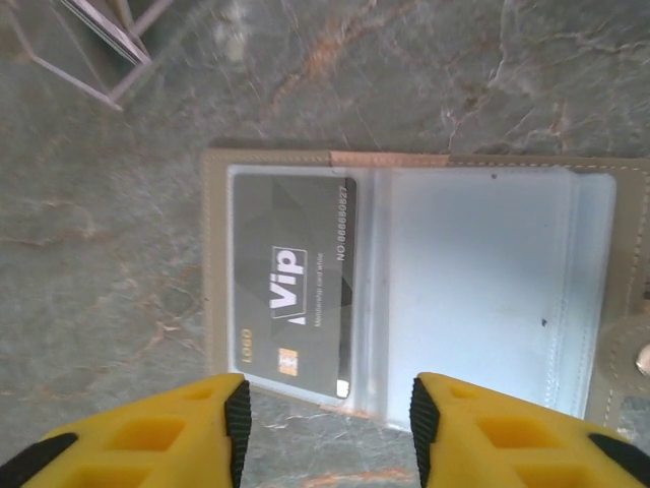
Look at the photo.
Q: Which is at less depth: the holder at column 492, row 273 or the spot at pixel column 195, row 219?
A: holder at column 492, row 273
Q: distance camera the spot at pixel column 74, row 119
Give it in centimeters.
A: 20.6
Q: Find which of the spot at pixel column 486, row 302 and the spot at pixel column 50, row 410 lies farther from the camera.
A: spot at pixel column 50, row 410
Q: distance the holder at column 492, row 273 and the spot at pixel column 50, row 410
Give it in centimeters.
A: 28.3
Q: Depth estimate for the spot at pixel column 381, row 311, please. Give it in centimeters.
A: 14.2
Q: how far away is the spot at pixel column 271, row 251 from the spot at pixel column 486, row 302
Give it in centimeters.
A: 8.1
